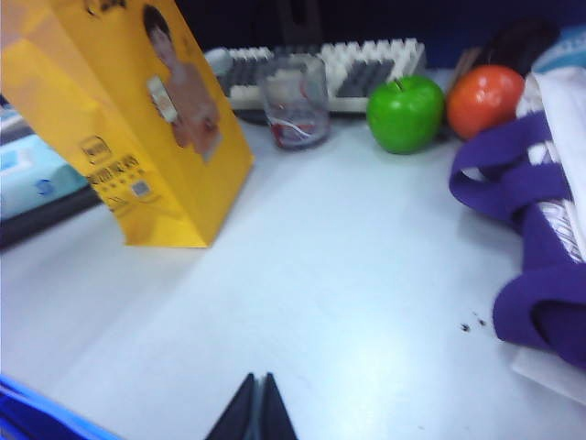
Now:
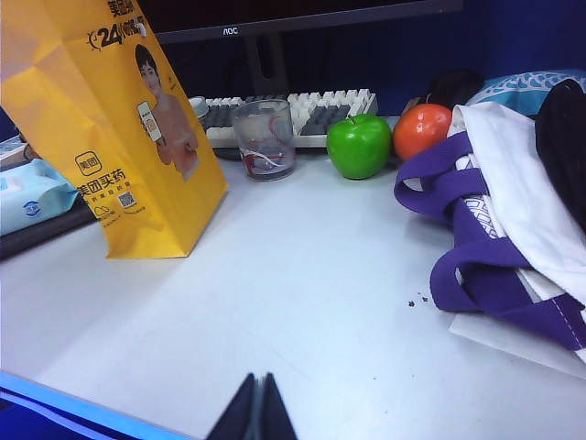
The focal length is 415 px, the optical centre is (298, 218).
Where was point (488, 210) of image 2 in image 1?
[570, 221]
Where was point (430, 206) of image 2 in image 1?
[494, 204]
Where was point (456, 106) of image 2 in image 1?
[530, 75]
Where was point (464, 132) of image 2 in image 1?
[541, 112]
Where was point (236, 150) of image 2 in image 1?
[263, 114]
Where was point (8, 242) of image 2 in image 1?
[24, 222]
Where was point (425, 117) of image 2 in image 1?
[487, 84]
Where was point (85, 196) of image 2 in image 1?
[95, 186]
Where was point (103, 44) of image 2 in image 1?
[103, 9]
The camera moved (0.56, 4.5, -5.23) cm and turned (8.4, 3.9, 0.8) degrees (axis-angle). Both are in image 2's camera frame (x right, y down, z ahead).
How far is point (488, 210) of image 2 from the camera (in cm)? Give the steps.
Same point in image 1: (570, 221)
Lens distortion: small
Corrected for the turn = (570, 221) rotated by (-8.4, -3.9, -0.8) degrees = (534, 277)
Shift in y = 277 - 210 = 67 px
Pixels from centre = 277 - 218 = 59 px
Depth = (focal length × move down - pixels from centre × move ahead) / shift = (415 × 4.5 - 59 × (-5.23)) / 67 = (1867.5 - (-308.57)) / 67 = 2176.07 / 67 = 32.5 cm
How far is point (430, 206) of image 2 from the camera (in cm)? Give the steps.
Same point in image 1: (494, 204)
Lens distortion: small
Corrected for the turn = (494, 204) rotated by (-8.4, -3.9, -0.8) degrees = (462, 262)
Shift in y = 262 - 206 = 56 px
Pixels from centre = 262 - 218 = 44 px
Depth = (focal length × move down - pixels from centre × move ahead) / shift = (415 × 4.5 - 44 × (-5.23)) / 56 = (1867.5 - (-230.12)) / 56 = 2097.62 / 56 = 37.5 cm
